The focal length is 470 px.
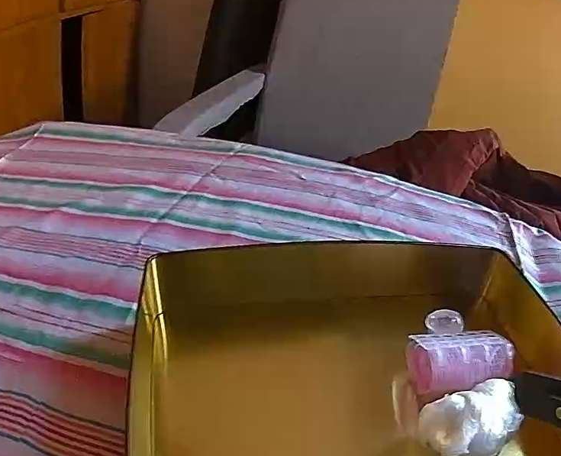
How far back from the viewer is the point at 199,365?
0.294 m

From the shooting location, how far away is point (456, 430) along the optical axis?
0.232 m

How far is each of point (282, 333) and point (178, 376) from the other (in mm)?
80

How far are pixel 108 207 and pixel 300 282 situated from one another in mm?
241

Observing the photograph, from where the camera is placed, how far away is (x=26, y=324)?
0.323 m

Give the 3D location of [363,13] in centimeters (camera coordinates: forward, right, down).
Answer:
(97.1, 16.1, -49.4)

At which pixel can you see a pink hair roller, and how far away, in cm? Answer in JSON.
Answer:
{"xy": [458, 361], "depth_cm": 26.5}

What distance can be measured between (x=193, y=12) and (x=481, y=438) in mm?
1393

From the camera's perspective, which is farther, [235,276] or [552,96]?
[552,96]

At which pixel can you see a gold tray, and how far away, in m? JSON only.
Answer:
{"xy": [317, 262], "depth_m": 0.340}

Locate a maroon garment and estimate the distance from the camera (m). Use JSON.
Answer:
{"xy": [553, 193], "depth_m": 0.622}

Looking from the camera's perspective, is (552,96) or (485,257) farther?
(552,96)

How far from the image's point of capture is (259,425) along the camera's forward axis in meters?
0.257

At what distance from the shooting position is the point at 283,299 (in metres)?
0.349

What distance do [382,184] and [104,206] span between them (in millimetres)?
313

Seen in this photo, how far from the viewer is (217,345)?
0.311m

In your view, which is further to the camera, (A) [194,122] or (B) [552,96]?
(B) [552,96]

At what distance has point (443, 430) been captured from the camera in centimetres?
23.7

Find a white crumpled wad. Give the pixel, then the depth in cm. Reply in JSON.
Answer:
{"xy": [469, 418], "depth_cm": 23.0}

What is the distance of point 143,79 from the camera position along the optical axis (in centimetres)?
144.2

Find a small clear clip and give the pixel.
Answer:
[444, 319]

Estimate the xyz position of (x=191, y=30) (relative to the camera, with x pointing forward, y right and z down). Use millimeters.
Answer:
(1341, -280, -617)
